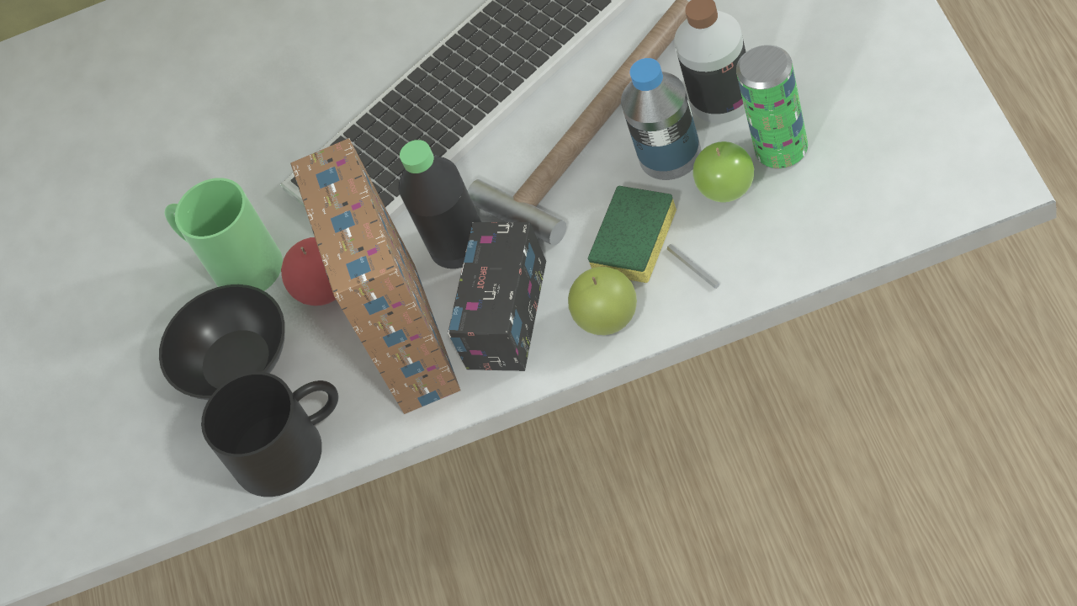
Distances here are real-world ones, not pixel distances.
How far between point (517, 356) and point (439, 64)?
0.40m

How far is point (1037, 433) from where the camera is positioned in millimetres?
2512

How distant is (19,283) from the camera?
204.4 centimetres

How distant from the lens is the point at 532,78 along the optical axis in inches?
79.19

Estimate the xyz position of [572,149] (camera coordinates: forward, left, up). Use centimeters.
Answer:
(193.8, -3.5, 15.6)

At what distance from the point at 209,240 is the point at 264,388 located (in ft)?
0.54

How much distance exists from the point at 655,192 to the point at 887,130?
23.8cm

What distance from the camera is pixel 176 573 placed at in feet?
8.89

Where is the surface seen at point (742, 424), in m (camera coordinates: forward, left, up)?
(2.623, -0.281, -0.168)

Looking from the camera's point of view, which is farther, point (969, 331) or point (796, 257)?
point (969, 331)

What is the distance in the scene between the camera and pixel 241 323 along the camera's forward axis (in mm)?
1932

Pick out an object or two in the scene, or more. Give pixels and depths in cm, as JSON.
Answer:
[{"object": "bottle", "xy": [660, 121], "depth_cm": 183.7}, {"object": "can", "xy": [772, 106], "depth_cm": 180.3}]

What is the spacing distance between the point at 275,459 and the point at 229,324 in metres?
0.22

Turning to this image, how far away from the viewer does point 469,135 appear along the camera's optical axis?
1.99 m

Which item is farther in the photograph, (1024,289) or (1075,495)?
(1024,289)

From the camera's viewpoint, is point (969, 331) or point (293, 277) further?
point (969, 331)

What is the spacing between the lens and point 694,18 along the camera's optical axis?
183.8 cm

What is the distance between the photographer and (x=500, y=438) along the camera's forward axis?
2.70 meters
